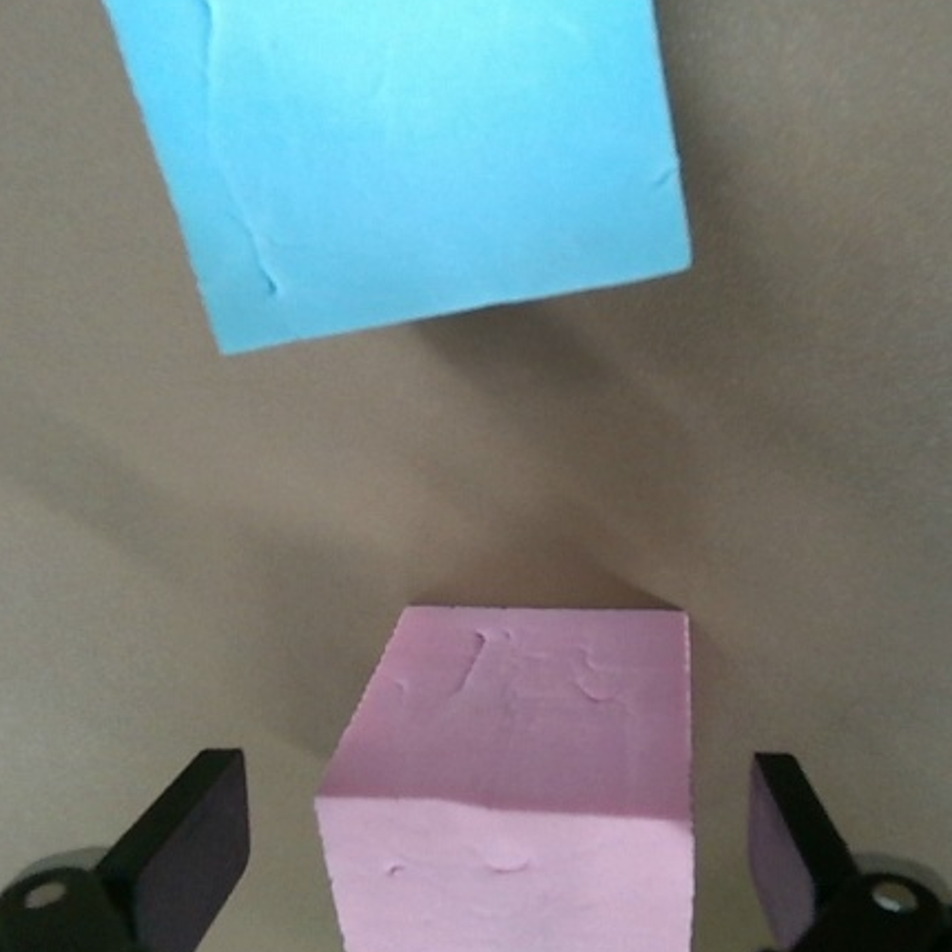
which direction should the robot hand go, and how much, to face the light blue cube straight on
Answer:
Needs 0.5 centimetres left and 10.7 centimetres up to point at the light blue cube.
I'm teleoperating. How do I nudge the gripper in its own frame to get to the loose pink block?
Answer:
0.6 centimetres right, 1.4 centimetres up and 2.0 centimetres back, gripper frame.
